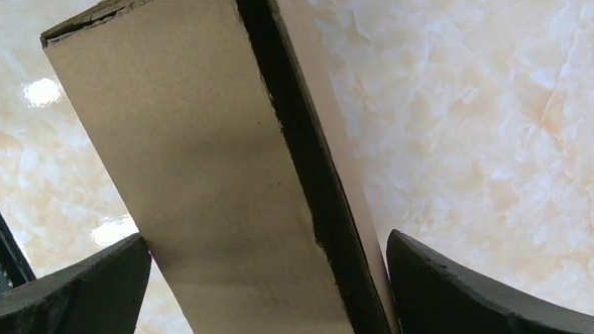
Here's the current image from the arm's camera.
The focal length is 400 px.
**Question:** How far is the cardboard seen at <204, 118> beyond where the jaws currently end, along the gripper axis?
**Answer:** about 0.4 inches

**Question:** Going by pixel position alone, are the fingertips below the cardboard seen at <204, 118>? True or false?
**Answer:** true

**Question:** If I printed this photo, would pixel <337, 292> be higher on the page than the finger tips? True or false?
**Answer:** false

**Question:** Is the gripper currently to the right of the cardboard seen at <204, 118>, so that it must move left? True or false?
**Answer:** true

